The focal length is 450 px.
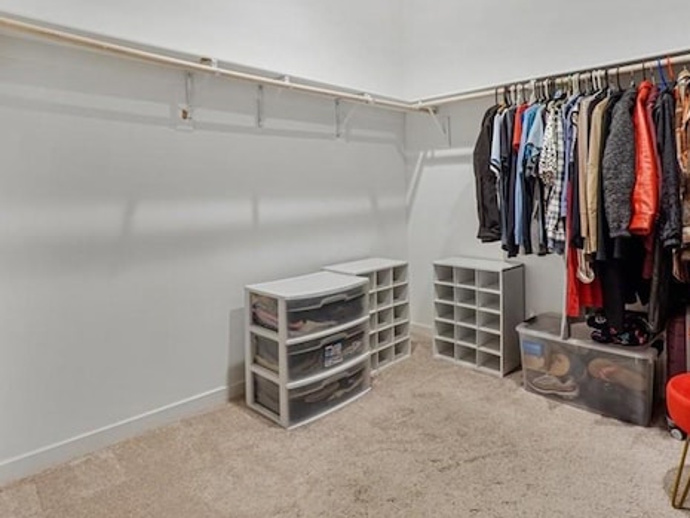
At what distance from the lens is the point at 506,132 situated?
2.53 meters

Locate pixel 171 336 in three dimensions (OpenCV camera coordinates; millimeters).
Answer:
(-899, 400, 2462)

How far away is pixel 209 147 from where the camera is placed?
99.9 inches

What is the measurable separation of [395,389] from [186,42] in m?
2.26

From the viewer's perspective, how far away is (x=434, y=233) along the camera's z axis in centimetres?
357

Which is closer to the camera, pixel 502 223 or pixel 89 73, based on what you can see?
pixel 89 73

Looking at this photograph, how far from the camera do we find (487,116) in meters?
2.67

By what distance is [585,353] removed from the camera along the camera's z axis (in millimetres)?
2373

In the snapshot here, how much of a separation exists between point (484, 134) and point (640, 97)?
874 mm

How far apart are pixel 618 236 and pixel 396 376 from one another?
5.22 ft

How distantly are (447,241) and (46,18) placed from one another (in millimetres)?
2695

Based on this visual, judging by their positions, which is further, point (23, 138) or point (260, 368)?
point (260, 368)

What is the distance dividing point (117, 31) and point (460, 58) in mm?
2231

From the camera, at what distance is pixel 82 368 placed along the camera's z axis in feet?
7.18

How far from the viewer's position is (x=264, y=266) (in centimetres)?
282

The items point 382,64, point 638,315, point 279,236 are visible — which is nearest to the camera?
point 638,315

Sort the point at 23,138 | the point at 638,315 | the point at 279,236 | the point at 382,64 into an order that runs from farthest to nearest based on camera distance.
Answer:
the point at 382,64 > the point at 279,236 > the point at 638,315 > the point at 23,138

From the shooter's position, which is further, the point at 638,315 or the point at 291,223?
the point at 291,223

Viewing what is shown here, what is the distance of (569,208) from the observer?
7.27ft

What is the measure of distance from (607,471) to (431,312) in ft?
6.22

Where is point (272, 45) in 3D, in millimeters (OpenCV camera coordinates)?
(-432, -1296, 2735)

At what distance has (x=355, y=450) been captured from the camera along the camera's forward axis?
2127 mm

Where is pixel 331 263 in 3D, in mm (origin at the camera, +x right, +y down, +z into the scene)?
(-84, 28, 3184)
